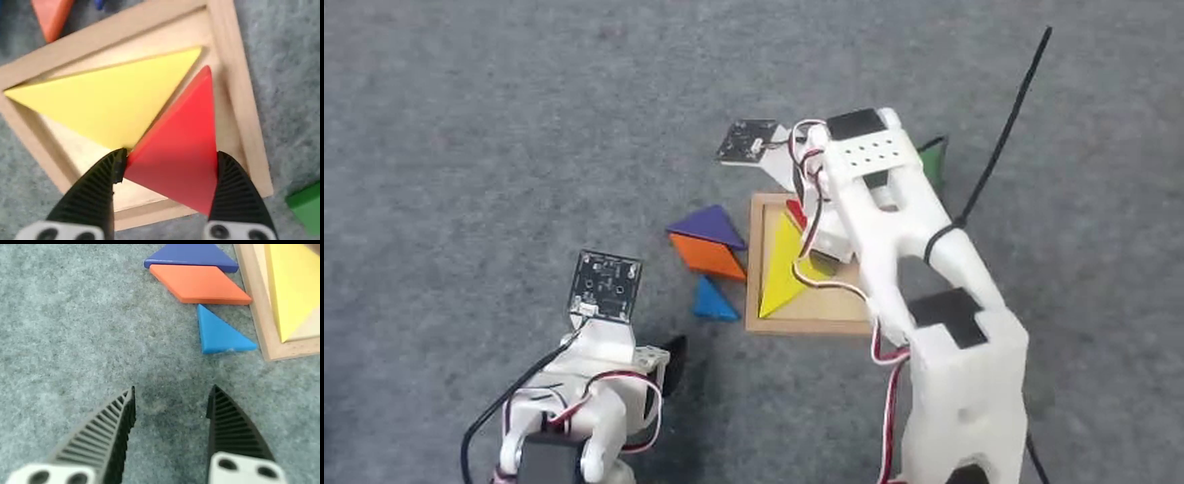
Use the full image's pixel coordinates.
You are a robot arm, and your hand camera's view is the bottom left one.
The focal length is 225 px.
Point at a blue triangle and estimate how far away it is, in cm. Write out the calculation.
Position in the image: (217, 333)
Endpoints: (207, 354), (228, 324)
Size in pixels = √((228 - 207)² + (354 - 324)²) = 37 px
Physical size ≈ 2.3 cm
Depth = focal length × physical size / size in pixels = 225 × 2.3 / 37 = 14.0 cm
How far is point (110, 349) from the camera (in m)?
0.16
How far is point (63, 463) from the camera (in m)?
0.08
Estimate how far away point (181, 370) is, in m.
0.15
